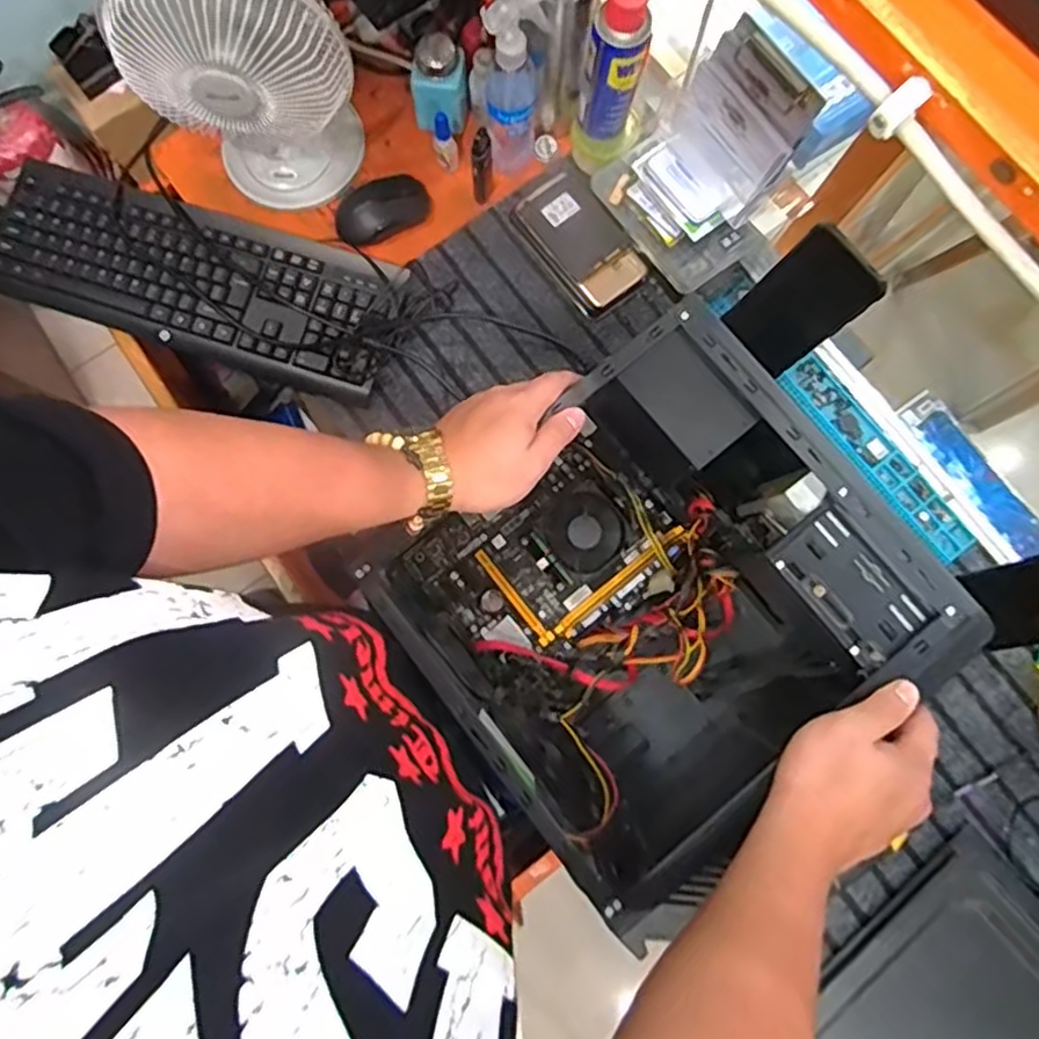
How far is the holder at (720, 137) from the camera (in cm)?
64.2
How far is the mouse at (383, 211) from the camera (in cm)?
76.1
